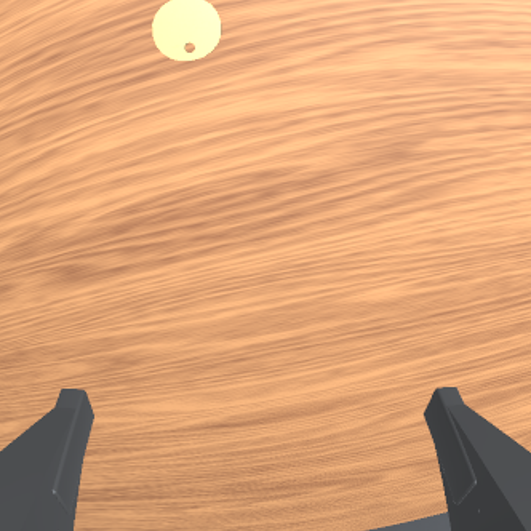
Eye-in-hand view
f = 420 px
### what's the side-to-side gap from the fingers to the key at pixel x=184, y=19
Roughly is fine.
left by 25 mm

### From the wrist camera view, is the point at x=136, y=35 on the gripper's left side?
yes

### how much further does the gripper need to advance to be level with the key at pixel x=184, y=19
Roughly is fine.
91 mm

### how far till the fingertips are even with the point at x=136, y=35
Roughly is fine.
95 mm

